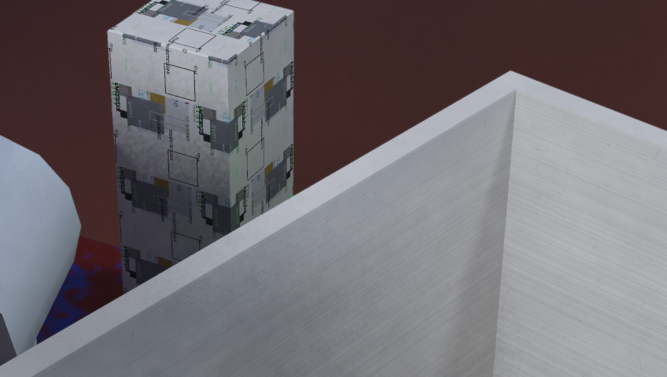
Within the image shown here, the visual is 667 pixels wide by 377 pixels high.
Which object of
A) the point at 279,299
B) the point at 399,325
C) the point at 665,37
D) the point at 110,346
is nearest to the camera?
the point at 110,346

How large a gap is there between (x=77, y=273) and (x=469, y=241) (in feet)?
1.06

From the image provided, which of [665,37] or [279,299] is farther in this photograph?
[665,37]

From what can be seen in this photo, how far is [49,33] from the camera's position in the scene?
9.764 ft

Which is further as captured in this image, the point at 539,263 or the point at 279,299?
the point at 539,263

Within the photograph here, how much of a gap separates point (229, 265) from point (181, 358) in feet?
0.13

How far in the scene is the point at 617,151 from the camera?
0.74 metres

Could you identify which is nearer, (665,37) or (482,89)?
(482,89)

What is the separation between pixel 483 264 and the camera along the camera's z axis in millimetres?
805

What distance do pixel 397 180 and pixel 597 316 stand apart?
13.7 cm

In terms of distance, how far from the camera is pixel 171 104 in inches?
34.37

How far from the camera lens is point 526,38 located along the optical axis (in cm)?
299.0

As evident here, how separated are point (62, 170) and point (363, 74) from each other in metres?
0.57

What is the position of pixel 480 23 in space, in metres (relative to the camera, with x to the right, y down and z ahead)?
(0.265, -0.299, 3.039)

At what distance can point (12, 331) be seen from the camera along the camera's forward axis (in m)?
0.72

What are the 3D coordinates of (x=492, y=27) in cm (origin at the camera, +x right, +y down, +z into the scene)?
(28.6, -29.0, 302.6)

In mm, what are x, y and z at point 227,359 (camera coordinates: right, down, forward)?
(-42, 68, 670)

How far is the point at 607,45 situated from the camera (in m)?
2.97

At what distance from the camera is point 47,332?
97.2 cm

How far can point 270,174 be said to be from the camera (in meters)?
0.92

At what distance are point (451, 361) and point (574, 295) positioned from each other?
0.226ft

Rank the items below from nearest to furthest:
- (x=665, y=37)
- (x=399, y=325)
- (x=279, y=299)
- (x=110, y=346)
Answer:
(x=110, y=346) < (x=279, y=299) < (x=399, y=325) < (x=665, y=37)

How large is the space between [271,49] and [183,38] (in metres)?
0.05
